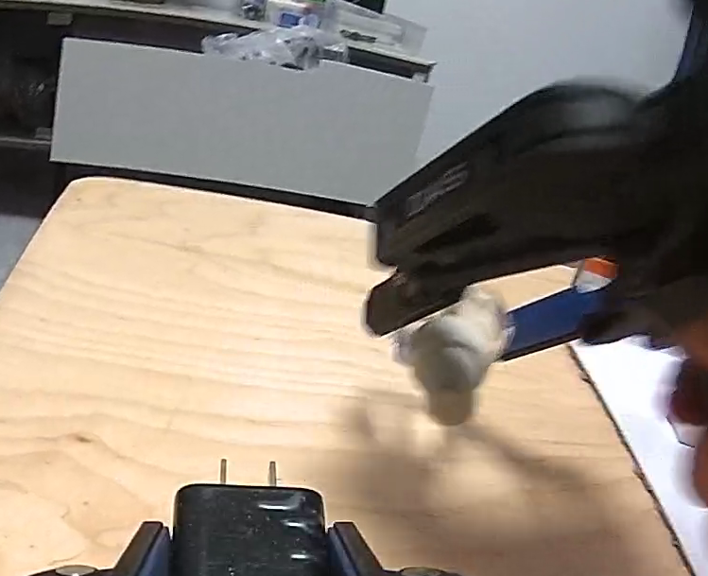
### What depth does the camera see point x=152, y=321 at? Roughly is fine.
11 in.

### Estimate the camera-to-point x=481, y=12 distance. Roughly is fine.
53 in.

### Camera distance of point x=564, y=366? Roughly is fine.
13 in.

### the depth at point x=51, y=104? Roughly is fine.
40 in.

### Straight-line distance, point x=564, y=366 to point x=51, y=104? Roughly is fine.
37 in.

